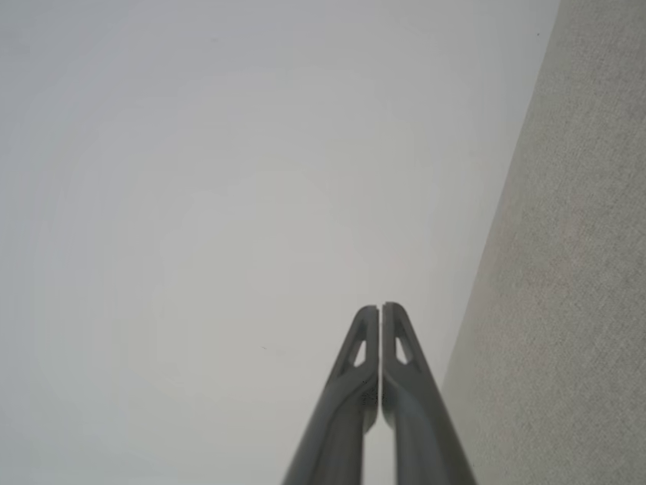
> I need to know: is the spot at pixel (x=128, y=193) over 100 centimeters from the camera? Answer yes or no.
No.
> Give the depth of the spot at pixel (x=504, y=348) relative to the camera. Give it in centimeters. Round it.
Around 30 centimeters.
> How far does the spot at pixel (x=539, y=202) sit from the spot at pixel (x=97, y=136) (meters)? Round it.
It's about 0.55 meters.
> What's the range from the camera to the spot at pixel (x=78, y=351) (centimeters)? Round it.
About 69 centimeters.
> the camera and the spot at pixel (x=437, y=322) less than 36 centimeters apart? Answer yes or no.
No.
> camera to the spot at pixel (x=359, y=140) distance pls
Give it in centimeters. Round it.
57 centimeters, roughly.
